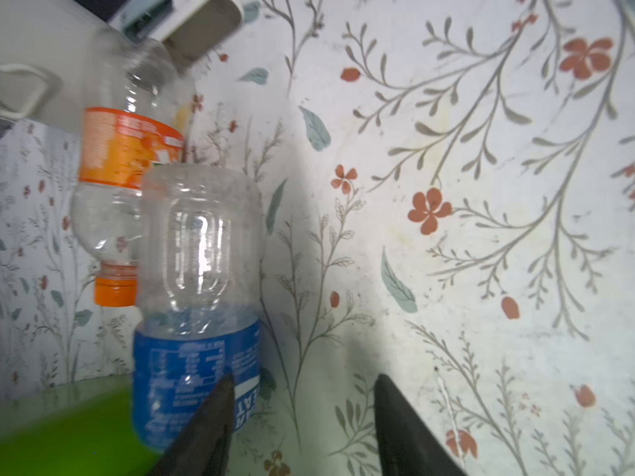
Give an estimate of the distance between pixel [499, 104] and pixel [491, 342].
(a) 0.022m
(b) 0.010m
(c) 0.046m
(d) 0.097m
d
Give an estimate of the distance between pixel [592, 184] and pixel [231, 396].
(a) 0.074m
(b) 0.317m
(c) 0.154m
c
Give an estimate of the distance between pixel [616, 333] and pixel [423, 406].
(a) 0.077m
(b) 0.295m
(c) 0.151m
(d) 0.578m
a
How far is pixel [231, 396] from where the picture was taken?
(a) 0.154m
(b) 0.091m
b
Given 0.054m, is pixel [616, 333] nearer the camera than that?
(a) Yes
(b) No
b
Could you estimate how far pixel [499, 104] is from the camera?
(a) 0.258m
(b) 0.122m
b
